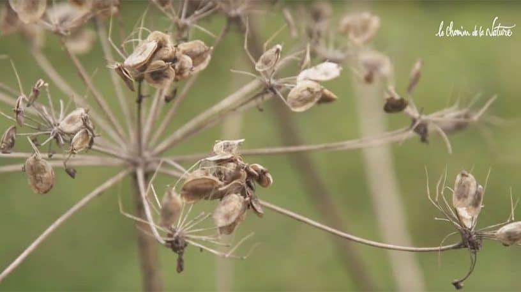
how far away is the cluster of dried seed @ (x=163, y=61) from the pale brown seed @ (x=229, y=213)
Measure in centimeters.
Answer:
3.8
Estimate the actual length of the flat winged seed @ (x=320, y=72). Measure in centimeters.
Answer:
1.0
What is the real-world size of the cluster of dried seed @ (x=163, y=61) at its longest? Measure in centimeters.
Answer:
2.1
